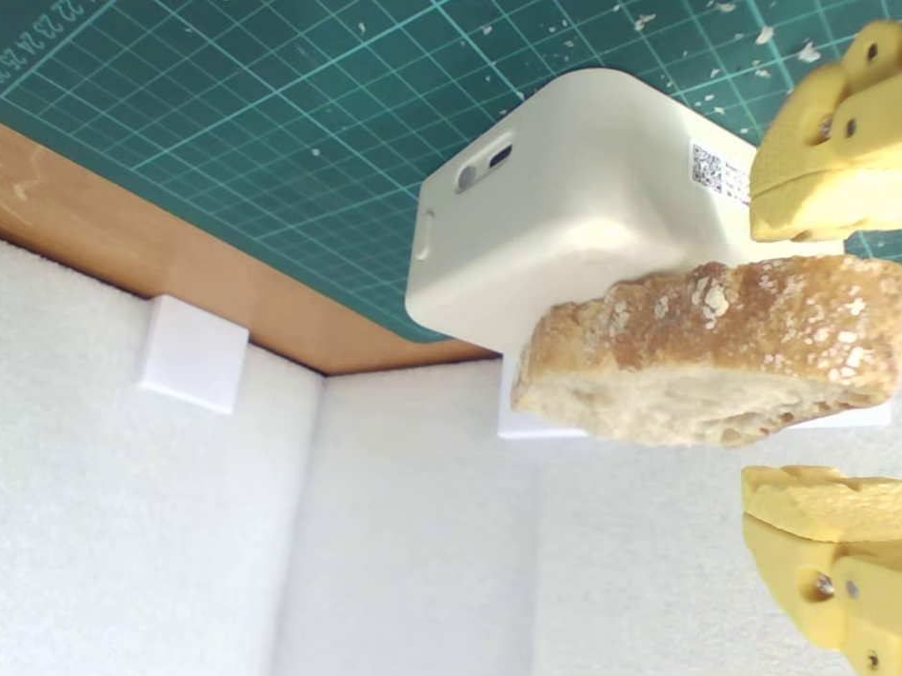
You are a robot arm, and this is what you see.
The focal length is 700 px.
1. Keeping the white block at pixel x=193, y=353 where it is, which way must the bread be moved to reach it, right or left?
left
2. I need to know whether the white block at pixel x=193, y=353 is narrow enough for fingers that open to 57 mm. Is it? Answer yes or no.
no
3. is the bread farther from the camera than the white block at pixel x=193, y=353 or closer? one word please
closer
